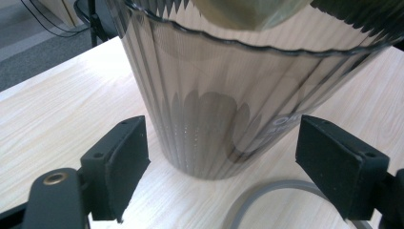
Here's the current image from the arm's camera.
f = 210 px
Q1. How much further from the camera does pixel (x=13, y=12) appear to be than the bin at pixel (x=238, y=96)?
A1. Pixel (x=13, y=12) is 1.27 m farther back.

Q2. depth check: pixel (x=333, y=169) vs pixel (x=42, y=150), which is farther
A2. That's pixel (x=42, y=150).

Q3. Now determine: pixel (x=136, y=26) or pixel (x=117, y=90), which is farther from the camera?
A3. Pixel (x=117, y=90).

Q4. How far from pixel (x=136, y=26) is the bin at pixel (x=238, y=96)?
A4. Around 0.06 m, point to point.

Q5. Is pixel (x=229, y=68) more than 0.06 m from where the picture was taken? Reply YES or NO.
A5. YES

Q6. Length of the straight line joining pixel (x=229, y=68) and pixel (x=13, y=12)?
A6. Estimated: 1.93 m.

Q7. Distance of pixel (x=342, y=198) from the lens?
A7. Estimated at 0.07 m.

